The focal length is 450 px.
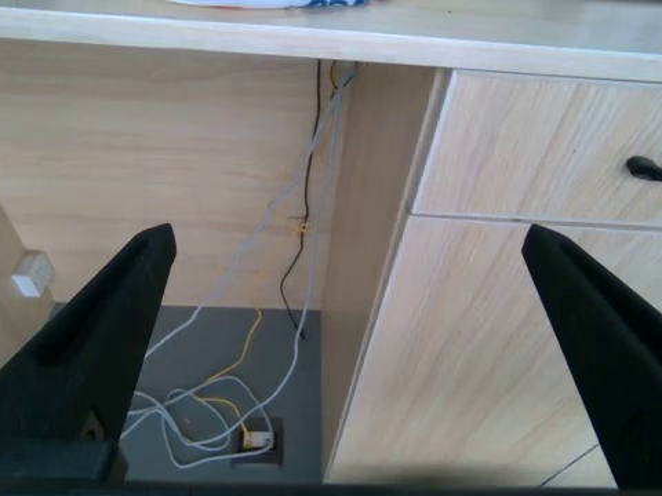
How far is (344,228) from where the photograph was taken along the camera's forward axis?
78.9cm

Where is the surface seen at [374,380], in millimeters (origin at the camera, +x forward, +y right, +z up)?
(619, 59, -177)

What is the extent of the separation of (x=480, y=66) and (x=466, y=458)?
0.728 metres

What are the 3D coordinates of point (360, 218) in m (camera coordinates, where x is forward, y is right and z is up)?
(0.637, 0.041, 0.038)

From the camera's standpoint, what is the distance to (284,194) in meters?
1.019

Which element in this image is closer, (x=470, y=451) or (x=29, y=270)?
(x=470, y=451)

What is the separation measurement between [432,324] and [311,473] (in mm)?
693

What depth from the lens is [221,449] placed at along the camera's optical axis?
106.0 centimetres

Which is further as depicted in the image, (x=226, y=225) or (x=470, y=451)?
(x=226, y=225)

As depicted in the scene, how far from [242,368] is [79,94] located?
28.12 inches

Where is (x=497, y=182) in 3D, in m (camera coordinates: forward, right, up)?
(0.377, 0.132, 0.051)

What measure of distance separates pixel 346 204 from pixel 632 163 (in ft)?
1.501

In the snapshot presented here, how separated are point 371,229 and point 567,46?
28.5 cm

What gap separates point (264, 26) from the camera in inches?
11.22

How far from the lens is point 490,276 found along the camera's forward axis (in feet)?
1.515

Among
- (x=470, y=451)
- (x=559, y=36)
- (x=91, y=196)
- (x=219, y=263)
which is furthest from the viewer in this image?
(x=219, y=263)

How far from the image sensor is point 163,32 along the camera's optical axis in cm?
28.5

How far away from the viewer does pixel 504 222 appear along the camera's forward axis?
409 mm

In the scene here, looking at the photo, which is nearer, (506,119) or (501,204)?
(506,119)

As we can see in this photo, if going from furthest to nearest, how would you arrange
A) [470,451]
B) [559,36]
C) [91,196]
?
[91,196]
[470,451]
[559,36]

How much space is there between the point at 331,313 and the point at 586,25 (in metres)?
0.724

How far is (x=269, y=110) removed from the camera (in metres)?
0.879

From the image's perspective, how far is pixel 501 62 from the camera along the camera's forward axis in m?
0.305
